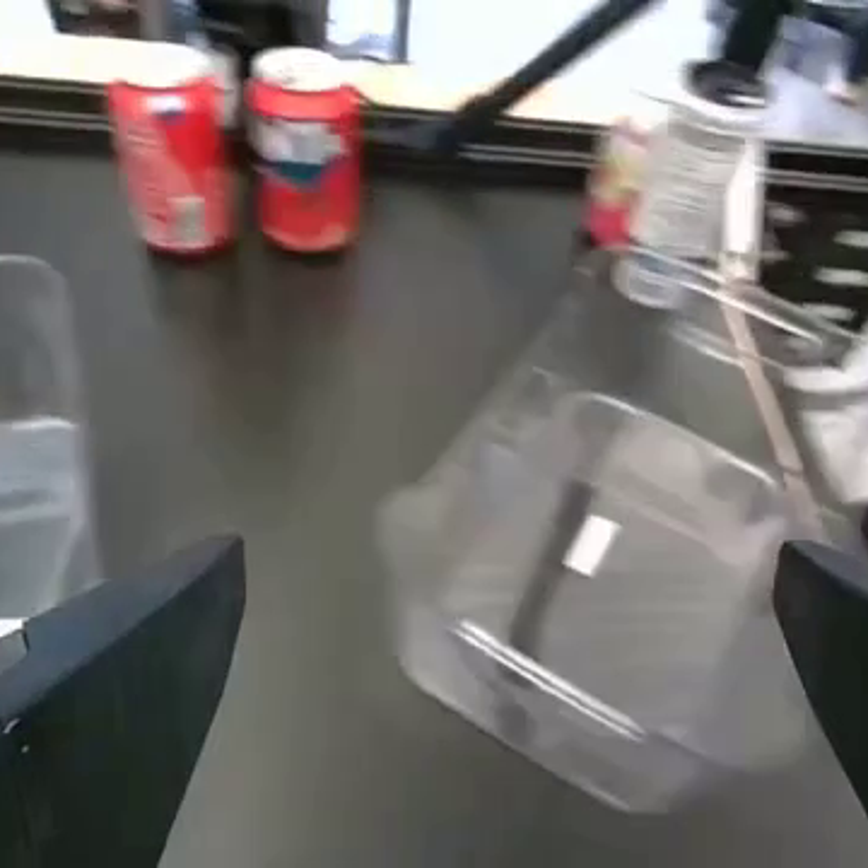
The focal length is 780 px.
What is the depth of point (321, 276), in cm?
56.4
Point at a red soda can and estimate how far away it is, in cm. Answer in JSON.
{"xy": [165, 95], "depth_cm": 46.9}
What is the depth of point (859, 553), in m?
0.455
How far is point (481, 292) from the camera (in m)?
0.570
